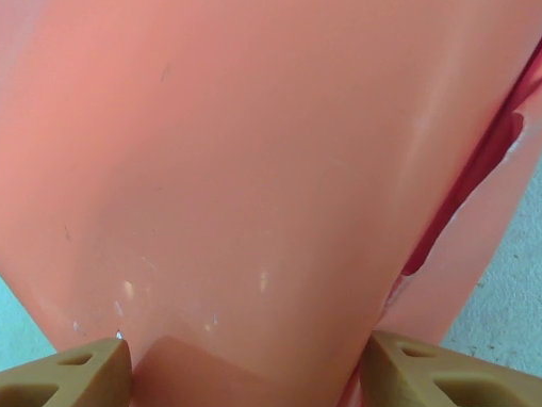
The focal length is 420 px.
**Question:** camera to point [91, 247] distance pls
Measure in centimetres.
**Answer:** 10.3 centimetres or so.

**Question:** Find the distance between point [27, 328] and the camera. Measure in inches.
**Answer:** Approximately 8.9 inches.

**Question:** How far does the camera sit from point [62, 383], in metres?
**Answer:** I'd estimate 0.069 metres.

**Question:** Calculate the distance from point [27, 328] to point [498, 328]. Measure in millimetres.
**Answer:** Best guess: 231 millimetres.

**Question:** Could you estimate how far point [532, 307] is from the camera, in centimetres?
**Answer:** The camera is 11.9 centimetres from point [532, 307].

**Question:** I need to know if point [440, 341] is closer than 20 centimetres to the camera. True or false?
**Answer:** True

